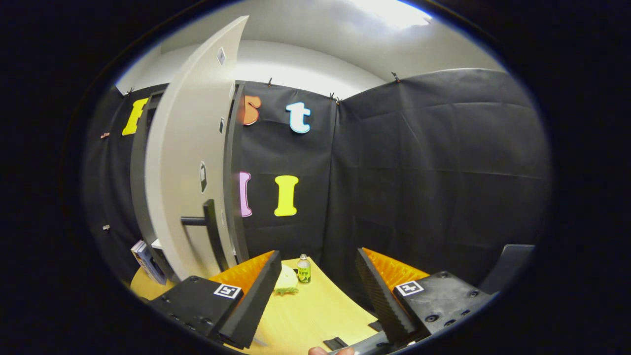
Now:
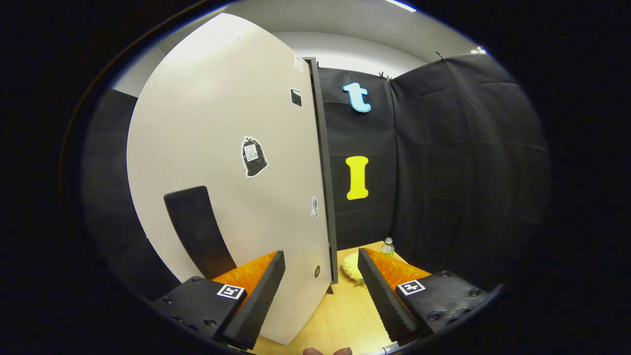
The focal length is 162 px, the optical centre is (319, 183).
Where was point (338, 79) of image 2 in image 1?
[284, 98]
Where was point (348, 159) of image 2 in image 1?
[277, 178]
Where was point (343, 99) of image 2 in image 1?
[283, 119]
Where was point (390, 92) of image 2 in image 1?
[335, 114]
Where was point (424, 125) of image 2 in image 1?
[358, 149]
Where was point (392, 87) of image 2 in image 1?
[338, 108]
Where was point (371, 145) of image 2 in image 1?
[305, 165]
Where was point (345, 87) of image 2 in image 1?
[288, 106]
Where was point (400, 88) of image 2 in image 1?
[345, 110]
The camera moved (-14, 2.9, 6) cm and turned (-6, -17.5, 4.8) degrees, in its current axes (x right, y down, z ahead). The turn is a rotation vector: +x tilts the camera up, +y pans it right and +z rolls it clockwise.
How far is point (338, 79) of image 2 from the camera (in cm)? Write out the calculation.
Match in image 1: (284, 98)
Lens distortion: too large to triangulate
Estimated depth ≈ 91.1 cm
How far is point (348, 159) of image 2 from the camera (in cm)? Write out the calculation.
Match in image 1: (277, 178)
Lens distortion: small
Without the rotation = (277, 178) rotated by (6, 17.5, -4.8) degrees = (326, 163)
Shift in x = 326 - 348 = -22 px
Pixels from centre = 326 - 319 = 7 px
Depth = (focal length · move right - pixels from centre · move ahead) / shift = (162 · (-14) - 7 · 6) / (-22) = (-2268 - 42) / (-22) = -2310 / (-22) = 105.0 cm
